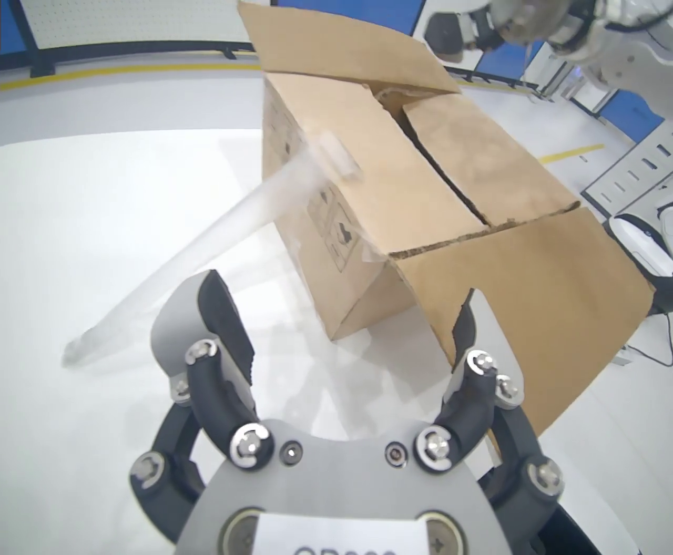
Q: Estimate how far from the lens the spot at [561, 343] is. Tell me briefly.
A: 16 cm.
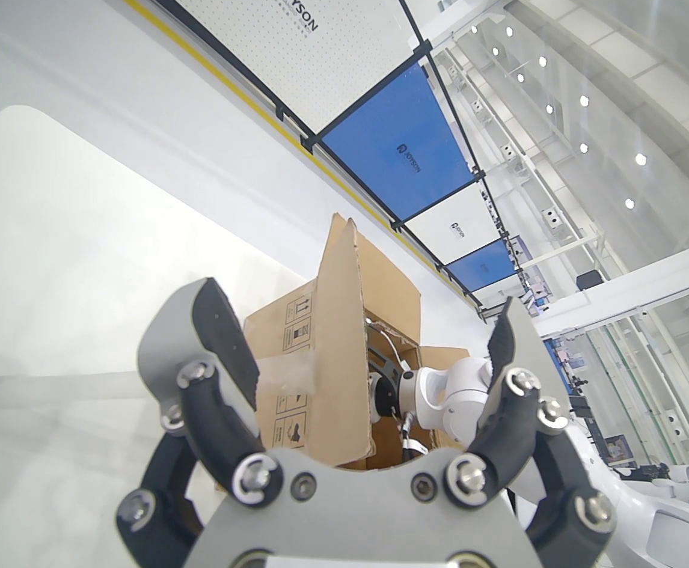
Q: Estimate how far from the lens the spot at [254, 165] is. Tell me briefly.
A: 172 cm.
